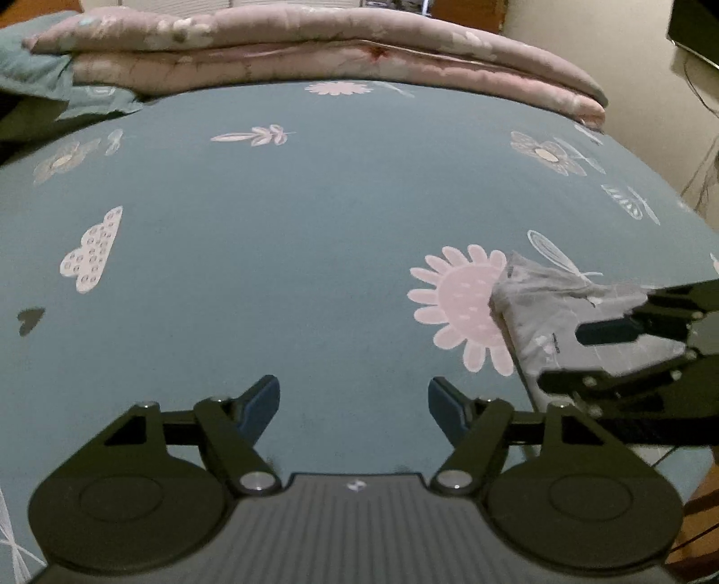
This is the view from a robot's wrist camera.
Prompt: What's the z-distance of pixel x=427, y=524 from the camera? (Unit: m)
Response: about 0.048m

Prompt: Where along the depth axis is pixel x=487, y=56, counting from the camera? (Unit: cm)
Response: about 70.3cm

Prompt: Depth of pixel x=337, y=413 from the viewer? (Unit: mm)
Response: about 205mm

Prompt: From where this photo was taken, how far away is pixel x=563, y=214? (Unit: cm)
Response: about 39.8cm

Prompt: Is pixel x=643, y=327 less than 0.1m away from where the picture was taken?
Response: no

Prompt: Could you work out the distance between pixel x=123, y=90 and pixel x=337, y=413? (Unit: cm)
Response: about 82.7cm

